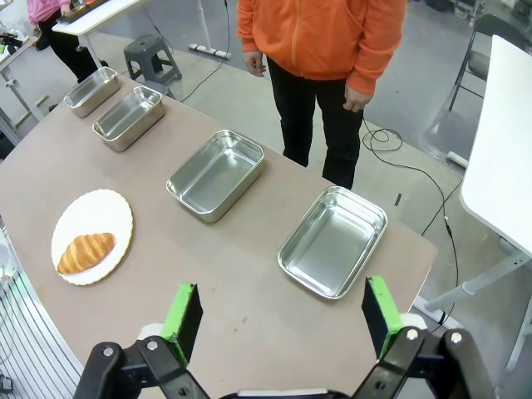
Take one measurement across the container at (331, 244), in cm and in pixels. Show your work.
True span ≈ 13.1 cm
Edges: (301, 221), (366, 261)
Span in the image = √((366 - 301)² + (261 - 221)²) = 76 px
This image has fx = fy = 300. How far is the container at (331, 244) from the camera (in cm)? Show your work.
Depth = focal length · true span / span in the image = 300 · 13.1 / 76 = 51.7 cm
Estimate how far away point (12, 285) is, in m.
0.66
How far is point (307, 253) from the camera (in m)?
0.51
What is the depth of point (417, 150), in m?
1.69
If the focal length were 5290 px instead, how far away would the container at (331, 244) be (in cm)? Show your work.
Depth = focal length · true span / span in the image = 5290 · 13.1 / 76 = 911.8 cm
